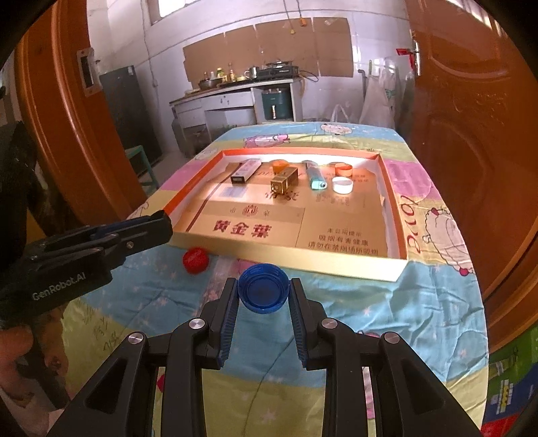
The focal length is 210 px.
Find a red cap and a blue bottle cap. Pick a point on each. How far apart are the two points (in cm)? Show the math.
Red cap: at (196, 260), depth ≈ 21.9 cm
Blue bottle cap: at (264, 288), depth ≈ 11.7 cm
Difference in the image plane ≈ 7.6 cm
Depth difference = 21.9 - 11.7 = 10.2 cm
Straight-line distance = √(difference in the image plane² + depth difference²) = √(7.6² + 10.2²) = 12.7 cm
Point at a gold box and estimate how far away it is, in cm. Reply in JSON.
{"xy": [284, 180], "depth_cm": 28.0}
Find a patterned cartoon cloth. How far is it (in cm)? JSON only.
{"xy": [387, 303], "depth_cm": 15.6}
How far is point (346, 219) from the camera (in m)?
0.237
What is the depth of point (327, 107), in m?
1.689
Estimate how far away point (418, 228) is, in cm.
21.0
